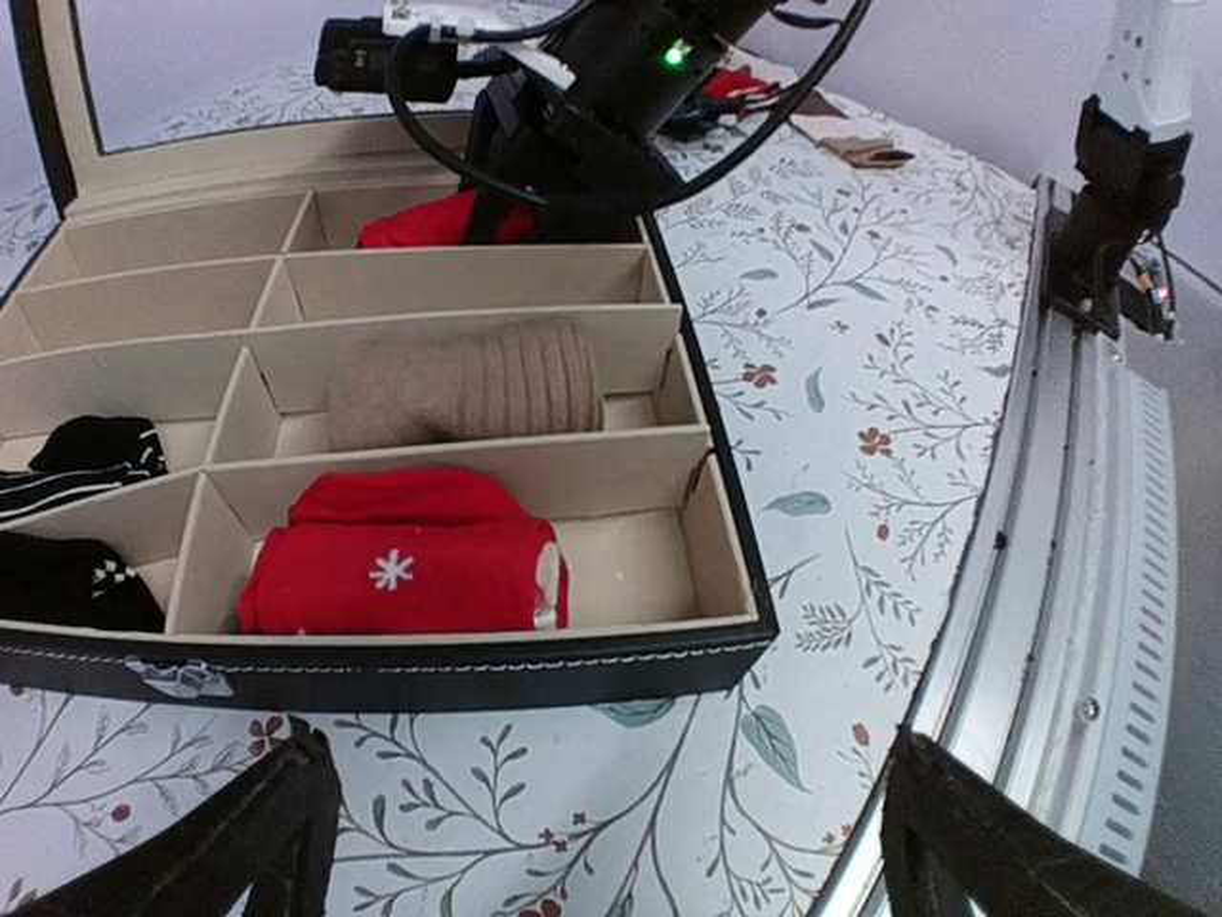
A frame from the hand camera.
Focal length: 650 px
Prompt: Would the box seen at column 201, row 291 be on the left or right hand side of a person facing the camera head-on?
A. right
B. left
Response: A. right

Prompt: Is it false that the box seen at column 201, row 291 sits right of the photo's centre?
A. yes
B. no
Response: A. yes

